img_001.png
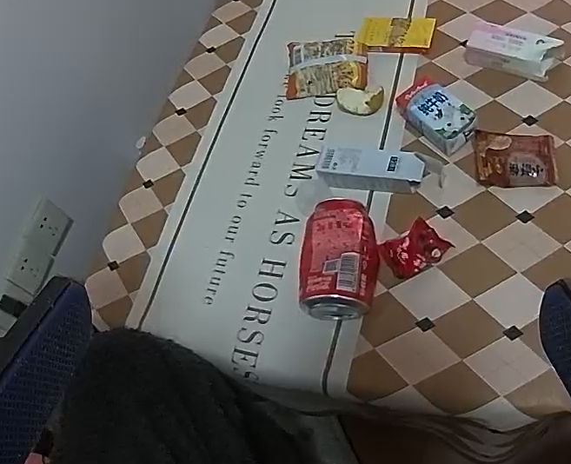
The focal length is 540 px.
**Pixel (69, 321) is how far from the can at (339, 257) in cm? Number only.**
40.0

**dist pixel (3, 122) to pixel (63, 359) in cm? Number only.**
92.0

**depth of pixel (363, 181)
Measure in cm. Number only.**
56.2

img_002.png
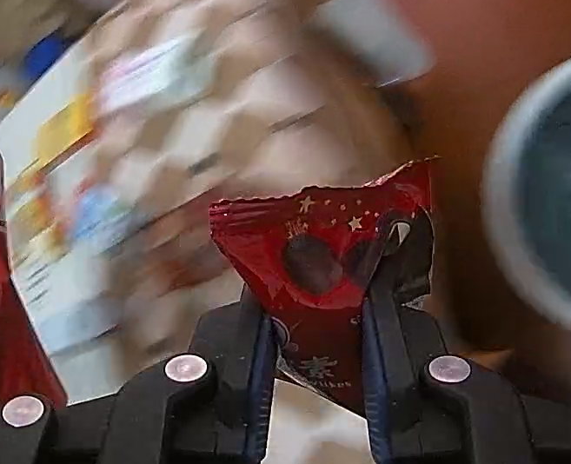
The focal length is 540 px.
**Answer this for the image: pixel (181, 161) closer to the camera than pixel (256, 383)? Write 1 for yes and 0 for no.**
0

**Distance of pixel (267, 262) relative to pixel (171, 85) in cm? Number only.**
34.2

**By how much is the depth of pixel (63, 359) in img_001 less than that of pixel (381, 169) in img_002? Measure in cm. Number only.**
36.6

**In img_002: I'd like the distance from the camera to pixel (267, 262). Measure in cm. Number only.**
10.1

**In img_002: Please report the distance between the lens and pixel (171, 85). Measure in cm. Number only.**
40.9

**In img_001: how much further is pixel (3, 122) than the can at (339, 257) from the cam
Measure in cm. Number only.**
37.2

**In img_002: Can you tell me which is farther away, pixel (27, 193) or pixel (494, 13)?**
pixel (494, 13)

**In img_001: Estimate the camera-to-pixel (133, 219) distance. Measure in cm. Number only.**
68.2

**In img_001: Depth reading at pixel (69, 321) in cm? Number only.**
10.8

